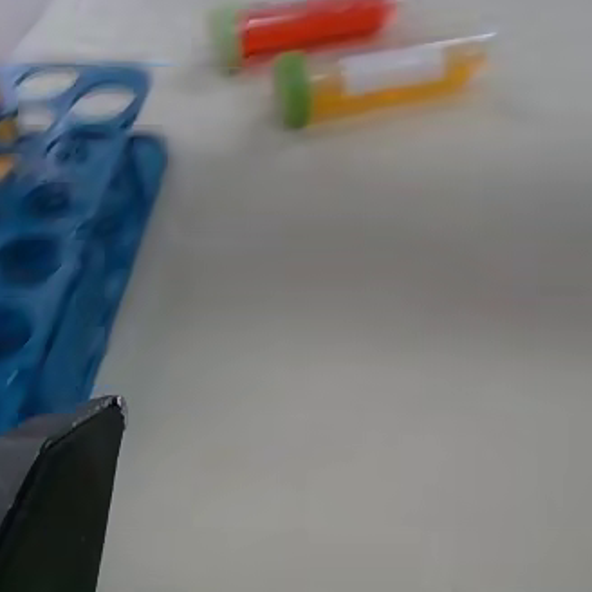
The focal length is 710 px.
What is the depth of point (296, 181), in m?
0.349
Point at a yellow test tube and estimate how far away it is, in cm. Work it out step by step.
Position in the image: (316, 91)
Edge pixels: (277, 91), (475, 73)
Apparent span = √((475 − 277)² + (91 − 73)²) = 199 px
Real span ≈ 10.8 cm
Distance from the camera = focal length × real span / apparent span = 710 × 10.8 / 199 = 38.5 cm
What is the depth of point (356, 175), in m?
0.349
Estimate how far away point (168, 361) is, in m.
0.285
